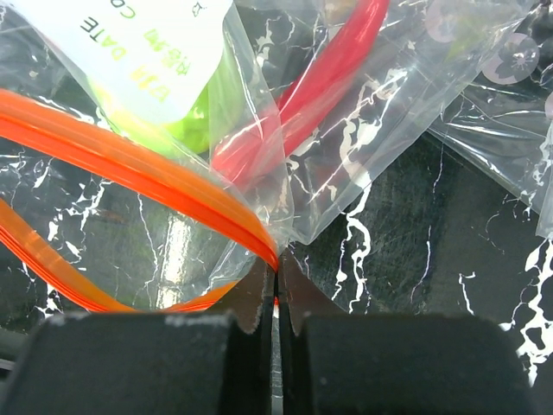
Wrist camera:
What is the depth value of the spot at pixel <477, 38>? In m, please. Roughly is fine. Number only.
0.20
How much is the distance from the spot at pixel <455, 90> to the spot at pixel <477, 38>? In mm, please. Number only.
30
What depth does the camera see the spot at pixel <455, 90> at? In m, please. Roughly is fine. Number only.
0.21
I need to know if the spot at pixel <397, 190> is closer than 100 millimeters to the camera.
nope
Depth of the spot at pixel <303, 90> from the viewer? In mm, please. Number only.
214
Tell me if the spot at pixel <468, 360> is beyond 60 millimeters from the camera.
nope
